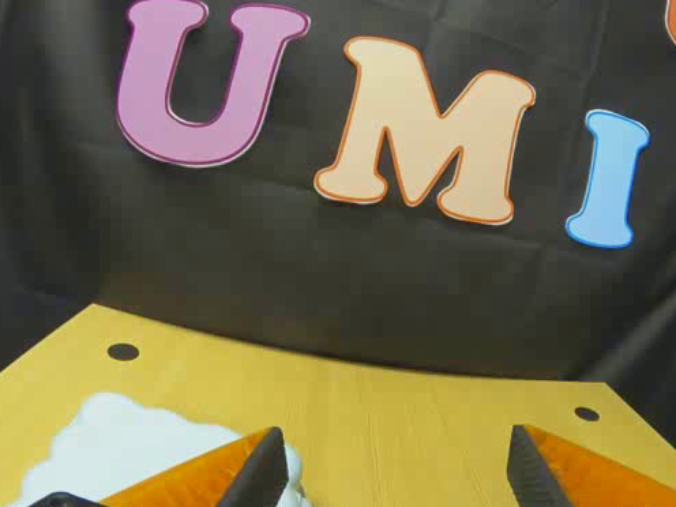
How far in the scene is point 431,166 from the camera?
647mm

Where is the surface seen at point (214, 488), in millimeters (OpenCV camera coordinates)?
(-37, 72, 101)

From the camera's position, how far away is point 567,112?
2.088ft

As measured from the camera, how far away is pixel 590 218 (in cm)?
68.7

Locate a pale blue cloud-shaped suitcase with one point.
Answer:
[111, 444]

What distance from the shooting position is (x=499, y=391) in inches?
29.39

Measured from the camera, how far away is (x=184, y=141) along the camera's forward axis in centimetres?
61.6

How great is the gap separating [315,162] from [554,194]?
1.326 ft

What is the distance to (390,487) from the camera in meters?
0.47

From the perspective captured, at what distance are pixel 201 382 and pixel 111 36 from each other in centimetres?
63.8

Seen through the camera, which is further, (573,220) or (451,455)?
(573,220)

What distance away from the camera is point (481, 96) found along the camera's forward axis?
61.8 cm

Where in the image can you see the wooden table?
(405,417)

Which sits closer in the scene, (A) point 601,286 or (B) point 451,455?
(B) point 451,455

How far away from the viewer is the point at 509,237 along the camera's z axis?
0.69 metres

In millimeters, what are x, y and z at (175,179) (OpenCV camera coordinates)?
(-260, -130, 648)

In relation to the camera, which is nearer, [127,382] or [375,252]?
[127,382]

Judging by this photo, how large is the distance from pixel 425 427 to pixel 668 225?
0.63 metres

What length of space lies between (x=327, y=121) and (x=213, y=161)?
0.18m
